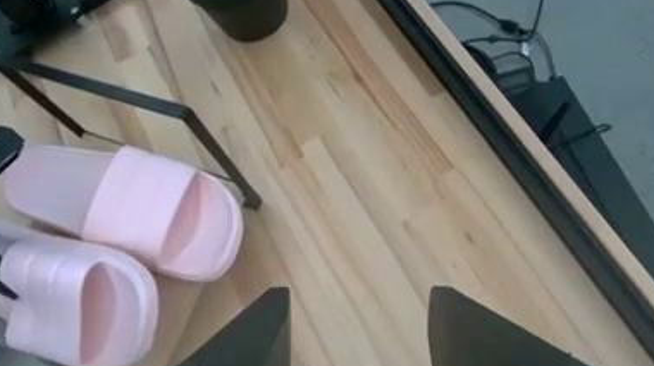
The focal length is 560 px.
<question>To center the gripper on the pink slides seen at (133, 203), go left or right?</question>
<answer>left</answer>
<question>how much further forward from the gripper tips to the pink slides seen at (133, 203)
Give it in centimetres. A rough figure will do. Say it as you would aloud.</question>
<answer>thirty-five centimetres</answer>
